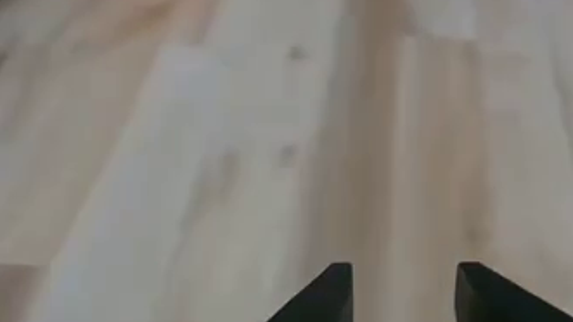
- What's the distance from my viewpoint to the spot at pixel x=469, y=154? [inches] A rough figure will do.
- About 10 in
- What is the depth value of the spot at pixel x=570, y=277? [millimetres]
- About 212 mm
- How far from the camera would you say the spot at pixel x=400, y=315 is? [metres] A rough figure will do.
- About 0.21 m
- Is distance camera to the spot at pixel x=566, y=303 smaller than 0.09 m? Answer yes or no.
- No
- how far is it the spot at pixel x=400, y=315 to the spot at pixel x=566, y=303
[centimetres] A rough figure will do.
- About 7 cm
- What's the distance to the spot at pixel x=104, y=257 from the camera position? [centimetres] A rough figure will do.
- About 23 cm
